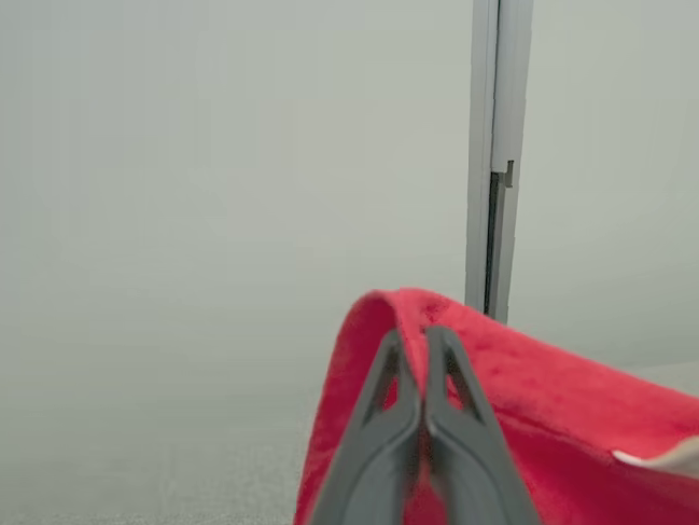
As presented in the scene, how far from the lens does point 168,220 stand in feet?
2.19

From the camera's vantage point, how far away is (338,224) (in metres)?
0.69

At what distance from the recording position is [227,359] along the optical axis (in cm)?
73.5

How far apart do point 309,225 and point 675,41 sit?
520 millimetres

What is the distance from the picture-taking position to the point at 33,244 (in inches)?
26.06

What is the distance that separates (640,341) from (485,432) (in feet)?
2.78

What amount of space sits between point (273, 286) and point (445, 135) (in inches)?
11.46

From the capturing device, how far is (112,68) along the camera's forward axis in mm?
609

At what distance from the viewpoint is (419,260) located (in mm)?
712

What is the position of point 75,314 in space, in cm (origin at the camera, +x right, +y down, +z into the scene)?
(-33.1, 6.5, 69.5)

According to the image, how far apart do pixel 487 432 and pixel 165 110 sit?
0.62 m

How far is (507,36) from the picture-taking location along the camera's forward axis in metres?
0.62

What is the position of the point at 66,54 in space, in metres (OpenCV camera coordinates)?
(-0.287, -0.212, 0.599)

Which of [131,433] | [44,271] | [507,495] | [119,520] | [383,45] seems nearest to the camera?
[507,495]

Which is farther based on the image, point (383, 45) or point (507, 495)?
point (383, 45)

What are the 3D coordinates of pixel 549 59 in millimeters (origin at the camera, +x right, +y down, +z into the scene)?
(244, -248, 631)

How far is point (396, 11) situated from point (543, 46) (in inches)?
7.11

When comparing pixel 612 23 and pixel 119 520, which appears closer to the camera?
pixel 119 520

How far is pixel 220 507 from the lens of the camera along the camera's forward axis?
337 millimetres

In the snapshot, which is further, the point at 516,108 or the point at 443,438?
the point at 516,108

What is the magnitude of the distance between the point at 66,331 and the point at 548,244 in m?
0.64

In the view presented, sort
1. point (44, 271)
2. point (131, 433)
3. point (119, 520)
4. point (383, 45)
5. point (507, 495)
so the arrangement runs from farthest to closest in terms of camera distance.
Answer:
point (131, 433) > point (44, 271) > point (383, 45) > point (119, 520) > point (507, 495)

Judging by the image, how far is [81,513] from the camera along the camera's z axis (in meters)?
0.35
